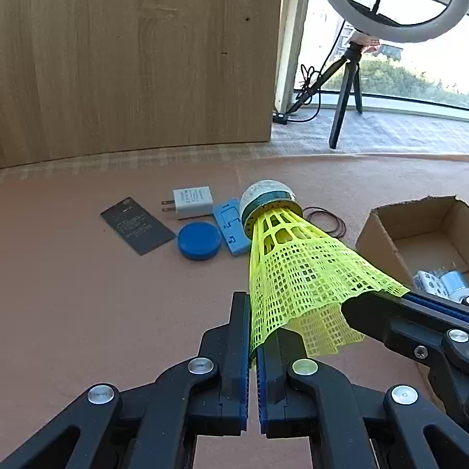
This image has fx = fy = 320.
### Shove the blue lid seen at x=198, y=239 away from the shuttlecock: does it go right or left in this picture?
left

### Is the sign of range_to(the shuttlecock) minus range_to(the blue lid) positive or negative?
negative

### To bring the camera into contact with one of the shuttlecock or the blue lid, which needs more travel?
the blue lid

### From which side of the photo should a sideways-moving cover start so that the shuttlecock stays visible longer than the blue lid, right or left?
left

